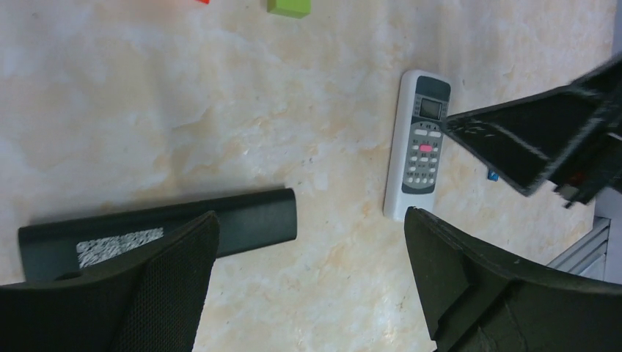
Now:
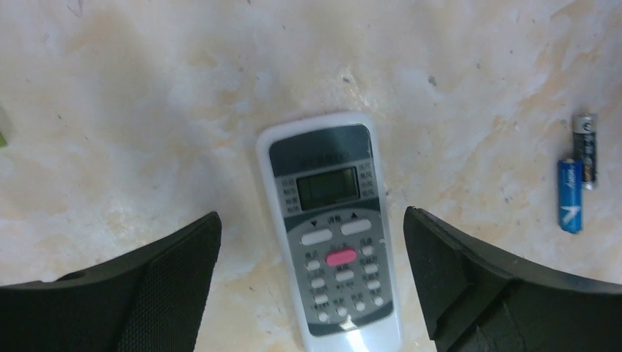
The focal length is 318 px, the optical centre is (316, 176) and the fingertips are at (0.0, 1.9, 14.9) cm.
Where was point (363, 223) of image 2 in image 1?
[437, 133]
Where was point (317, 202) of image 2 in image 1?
[425, 114]
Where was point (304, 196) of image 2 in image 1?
[422, 108]
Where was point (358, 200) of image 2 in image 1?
[438, 120]
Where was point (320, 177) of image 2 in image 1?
[430, 102]
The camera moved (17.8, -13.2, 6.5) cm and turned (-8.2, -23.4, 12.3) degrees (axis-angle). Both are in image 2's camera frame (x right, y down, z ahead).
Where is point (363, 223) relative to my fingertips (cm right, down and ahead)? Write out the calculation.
Match in image 1: (437, 133)
Lens distortion: small
Without the rotation = (437, 133) rotated by (8.2, 23.4, -12.3) degrees = (611, 13)
Shift in x = 611 − 363 = 248 px
Pixels from centre = 611 − 316 = 295 px
Depth = (focal length × move right − pixels from centre × move ahead) ÷ shift = (318 × 17.8 − 295 × 6.5) ÷ 248 = (5660.4 − 1917.5) ÷ 248 = 3742.9 ÷ 248 = 15.1 cm
Right of the camera = (x − centre x) × depth ÷ focal length = (363 − 316) × 15.1 ÷ 318 = 2.2 cm
Down from the camera = (y − centre y) × depth ÷ focal length = (223 − 176) × 15.1 ÷ 318 = 2.2 cm
Offset = (right, down, depth) − fingertips = (2.2, 2.2, 15.1) − (0.0, 1.9, 14.9) = (2.2, 0.3, 0.2) cm
If I closed now, would that point be between the fingertips? maybe
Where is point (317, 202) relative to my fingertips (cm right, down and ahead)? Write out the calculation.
Match in image 1: (425, 114)
Lens distortion: small
Without the rotation = (425, 114) rotated by (8.2, 23.4, -12.3) degrees = (587, -6)
Shift in x = 587 − 317 = 270 px
Pixels from centre = 587 − 316 = 271 px
Depth = (focal length × move right − pixels from centre × move ahead) ÷ shift = (318 × 17.8 − 271 × 6.5) ÷ 270 = (5660.4 − 1761.5) ÷ 270 = 3898.9 ÷ 270 = 14.4 cm
Right of the camera = (x − centre x) × depth ÷ focal length = (317 − 316) × 14.4 ÷ 318 = 0.0 cm
Down from the camera = (y − centre y) × depth ÷ focal length = (202 − 176) × 14.4 ÷ 318 = 1.2 cm
Offset = (right, down, depth) − fingertips = (0.0, 1.2, 14.4) − (0.0, 1.9, 14.9) = (0.0, -0.7, -0.5) cm
If I closed now, would that point be between the fingertips? yes
